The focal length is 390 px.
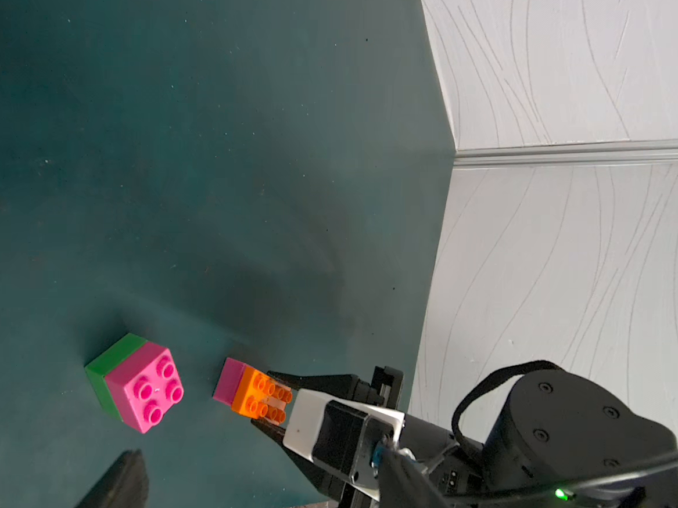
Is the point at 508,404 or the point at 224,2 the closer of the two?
the point at 508,404

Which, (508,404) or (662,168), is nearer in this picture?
(508,404)

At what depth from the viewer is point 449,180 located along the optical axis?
3.122 feet

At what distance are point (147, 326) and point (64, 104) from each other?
129 mm

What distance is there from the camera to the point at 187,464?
273 millimetres

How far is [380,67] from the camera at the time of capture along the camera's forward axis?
0.54 m

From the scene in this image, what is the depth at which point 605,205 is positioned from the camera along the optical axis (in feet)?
2.88

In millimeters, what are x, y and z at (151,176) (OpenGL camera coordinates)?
(-117, 45, -225)

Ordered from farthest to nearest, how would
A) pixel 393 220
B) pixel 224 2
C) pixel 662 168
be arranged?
pixel 662 168 → pixel 393 220 → pixel 224 2

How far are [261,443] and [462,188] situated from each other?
0.78m

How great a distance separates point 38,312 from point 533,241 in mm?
899

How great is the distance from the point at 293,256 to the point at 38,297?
0.775ft

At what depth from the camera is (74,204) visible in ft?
0.60

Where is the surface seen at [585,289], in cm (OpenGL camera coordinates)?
(44.8, -6.3, -83.0)

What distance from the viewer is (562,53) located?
73.5 cm

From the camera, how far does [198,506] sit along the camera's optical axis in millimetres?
289

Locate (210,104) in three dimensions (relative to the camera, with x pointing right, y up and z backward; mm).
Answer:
(-93, 100, -267)

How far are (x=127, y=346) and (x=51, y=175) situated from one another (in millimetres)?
96

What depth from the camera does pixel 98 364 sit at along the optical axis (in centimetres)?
19.6

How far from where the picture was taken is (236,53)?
0.939 feet

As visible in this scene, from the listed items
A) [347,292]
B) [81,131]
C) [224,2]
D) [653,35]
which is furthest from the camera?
[653,35]

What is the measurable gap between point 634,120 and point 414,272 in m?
0.48

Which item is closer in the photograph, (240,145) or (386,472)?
(386,472)
